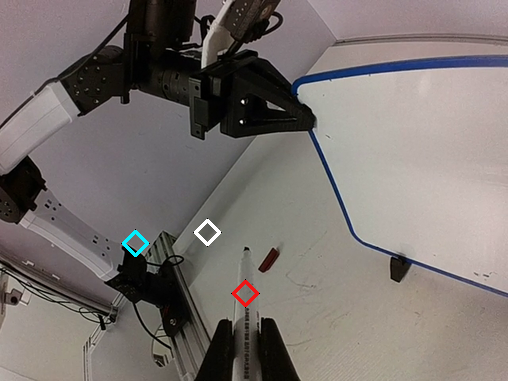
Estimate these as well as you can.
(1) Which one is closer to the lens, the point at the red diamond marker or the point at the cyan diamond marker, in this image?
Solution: point at the red diamond marker
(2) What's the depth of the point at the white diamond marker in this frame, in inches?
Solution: 23.9
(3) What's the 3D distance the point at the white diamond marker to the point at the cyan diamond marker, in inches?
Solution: 8.9
